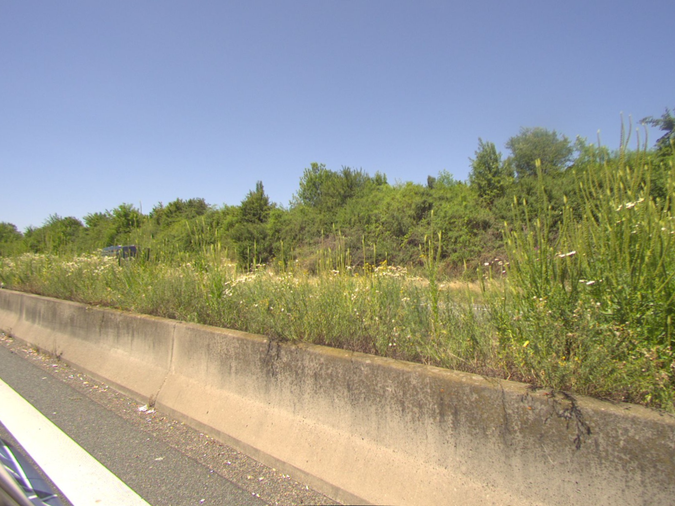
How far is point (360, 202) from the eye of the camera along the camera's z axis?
3682 cm

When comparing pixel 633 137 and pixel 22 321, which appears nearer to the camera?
pixel 633 137

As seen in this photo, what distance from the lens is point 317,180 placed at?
168 feet

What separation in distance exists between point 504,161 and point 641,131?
34397 mm

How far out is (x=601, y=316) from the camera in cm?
1492

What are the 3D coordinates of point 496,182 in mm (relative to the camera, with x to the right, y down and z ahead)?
(11238, -4845, 29382)

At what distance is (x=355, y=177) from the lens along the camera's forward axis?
39.1 meters

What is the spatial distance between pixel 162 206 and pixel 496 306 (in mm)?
66628

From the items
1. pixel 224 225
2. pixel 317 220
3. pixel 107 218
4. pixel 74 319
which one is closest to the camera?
pixel 74 319

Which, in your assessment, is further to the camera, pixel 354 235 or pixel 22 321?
pixel 354 235

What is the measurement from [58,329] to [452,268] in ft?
74.3

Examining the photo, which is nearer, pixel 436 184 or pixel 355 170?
pixel 436 184

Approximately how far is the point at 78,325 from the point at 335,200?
3341 centimetres

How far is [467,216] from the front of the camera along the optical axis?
90.9 ft

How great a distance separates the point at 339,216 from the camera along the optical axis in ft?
119

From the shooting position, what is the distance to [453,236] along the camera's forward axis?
26991mm

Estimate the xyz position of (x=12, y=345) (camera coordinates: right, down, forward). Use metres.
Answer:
(-5.68, 1.56, 7.52)

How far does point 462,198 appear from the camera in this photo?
2891 centimetres

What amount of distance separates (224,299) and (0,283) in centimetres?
1072

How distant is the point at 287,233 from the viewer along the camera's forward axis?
3993 centimetres

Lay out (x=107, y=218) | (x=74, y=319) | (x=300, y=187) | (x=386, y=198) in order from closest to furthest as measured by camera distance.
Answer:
(x=74, y=319) < (x=386, y=198) < (x=300, y=187) < (x=107, y=218)

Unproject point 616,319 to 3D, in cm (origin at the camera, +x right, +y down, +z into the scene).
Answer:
(921, 214, 1366)

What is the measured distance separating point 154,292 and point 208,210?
46459mm
